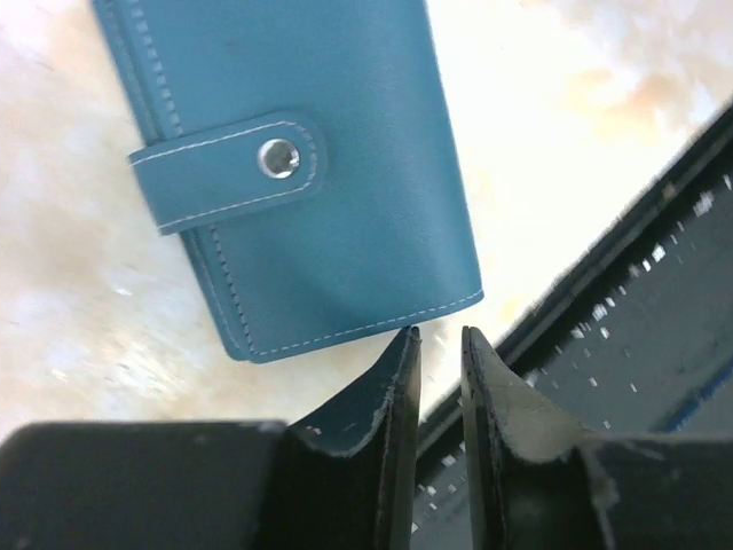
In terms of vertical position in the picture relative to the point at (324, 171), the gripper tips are further down.
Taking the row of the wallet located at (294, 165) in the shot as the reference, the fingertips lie below it.
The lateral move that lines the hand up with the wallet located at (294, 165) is 4 centimeters to the left.
